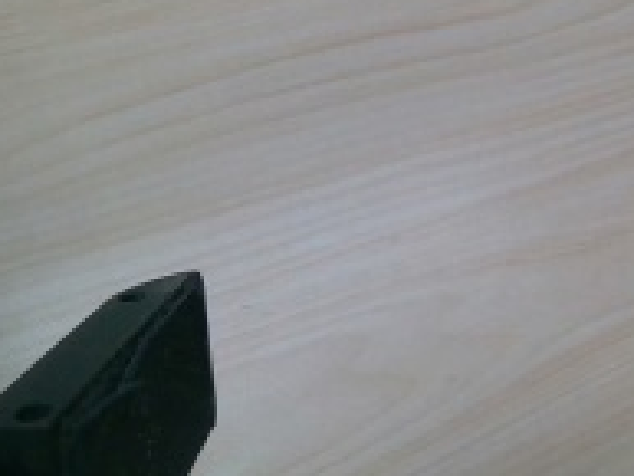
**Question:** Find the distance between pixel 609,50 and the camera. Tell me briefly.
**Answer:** It's about 298 millimeters away.

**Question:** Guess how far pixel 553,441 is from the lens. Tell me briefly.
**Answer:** 245 millimeters.

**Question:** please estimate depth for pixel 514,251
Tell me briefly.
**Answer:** The depth is 266 millimeters.

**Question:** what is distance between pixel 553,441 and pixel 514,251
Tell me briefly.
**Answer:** I get 72 millimeters.

